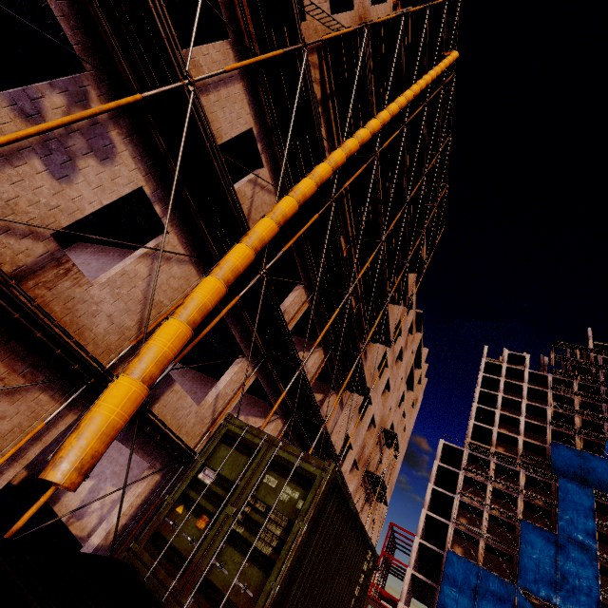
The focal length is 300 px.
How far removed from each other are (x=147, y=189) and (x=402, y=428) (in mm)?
40943

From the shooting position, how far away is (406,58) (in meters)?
16.1

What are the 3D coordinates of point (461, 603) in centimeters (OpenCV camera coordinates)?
(1973, 3762, 3816)

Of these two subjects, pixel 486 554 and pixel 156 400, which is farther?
pixel 486 554

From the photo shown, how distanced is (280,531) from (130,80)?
819cm

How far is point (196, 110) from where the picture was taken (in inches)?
216

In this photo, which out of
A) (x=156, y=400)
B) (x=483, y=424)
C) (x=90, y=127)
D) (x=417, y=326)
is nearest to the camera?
(x=90, y=127)

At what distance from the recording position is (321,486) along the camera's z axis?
4.69 m

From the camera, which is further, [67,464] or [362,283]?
[362,283]

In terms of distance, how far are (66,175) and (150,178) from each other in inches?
62.7

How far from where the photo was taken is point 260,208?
9727 mm

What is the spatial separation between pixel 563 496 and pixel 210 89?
62705 mm

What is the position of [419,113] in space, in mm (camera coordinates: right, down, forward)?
(6633, -10945, 17469)

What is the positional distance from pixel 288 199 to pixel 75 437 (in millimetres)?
5622

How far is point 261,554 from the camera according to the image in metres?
4.27

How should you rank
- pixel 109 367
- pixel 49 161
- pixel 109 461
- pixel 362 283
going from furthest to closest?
pixel 362 283, pixel 109 461, pixel 109 367, pixel 49 161

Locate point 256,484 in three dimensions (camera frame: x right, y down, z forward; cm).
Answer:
(-76, 294, 494)

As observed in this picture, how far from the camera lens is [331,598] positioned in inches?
223

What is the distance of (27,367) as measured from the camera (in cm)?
539

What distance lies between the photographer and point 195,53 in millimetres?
6988

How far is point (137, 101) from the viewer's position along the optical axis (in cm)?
453

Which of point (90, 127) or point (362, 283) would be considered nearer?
point (90, 127)

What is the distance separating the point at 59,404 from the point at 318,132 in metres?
9.04
